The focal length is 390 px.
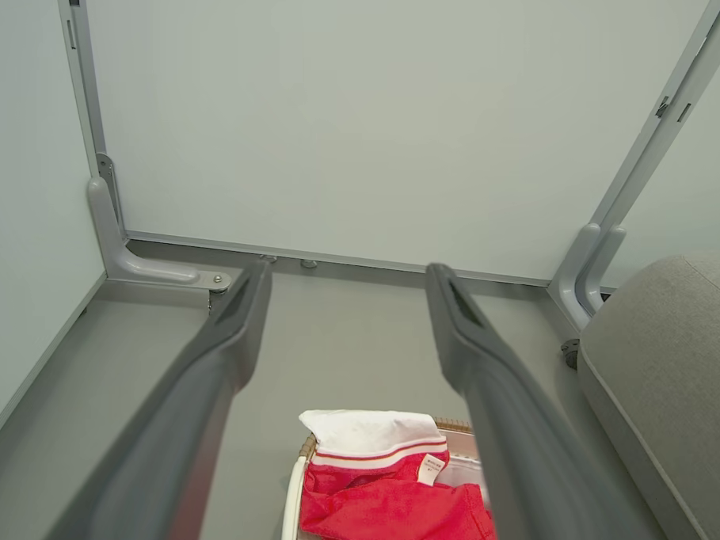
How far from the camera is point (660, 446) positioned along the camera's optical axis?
0.526 meters

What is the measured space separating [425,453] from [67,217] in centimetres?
56.6

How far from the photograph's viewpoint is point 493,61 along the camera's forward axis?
0.621 meters

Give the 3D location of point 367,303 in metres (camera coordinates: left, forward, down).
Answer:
(-0.016, 0.839, 0.071)

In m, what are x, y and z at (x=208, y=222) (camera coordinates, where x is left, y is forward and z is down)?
(0.300, 0.748, -0.096)

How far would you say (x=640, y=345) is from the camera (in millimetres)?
573

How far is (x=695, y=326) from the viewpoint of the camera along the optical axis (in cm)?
50.7

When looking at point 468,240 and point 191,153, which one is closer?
point 191,153

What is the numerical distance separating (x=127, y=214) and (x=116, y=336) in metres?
0.240

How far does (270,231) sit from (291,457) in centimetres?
41.8

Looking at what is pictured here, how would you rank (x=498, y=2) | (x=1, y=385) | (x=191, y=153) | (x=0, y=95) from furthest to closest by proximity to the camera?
(x=191, y=153) > (x=498, y=2) > (x=1, y=385) > (x=0, y=95)

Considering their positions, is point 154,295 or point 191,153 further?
point 154,295

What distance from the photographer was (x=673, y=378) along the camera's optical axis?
1.702 ft

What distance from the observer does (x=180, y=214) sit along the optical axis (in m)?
0.732

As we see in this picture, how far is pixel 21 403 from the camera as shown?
0.521m

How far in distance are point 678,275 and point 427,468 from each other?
0.447 m

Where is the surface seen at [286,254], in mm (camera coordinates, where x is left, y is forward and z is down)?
(155, 809, -34)

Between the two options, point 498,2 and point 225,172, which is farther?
point 225,172

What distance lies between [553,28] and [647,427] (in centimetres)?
60.8

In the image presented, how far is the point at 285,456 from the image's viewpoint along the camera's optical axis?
1.803ft

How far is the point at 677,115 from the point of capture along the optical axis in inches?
27.99

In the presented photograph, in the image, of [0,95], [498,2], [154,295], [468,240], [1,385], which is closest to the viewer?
[0,95]
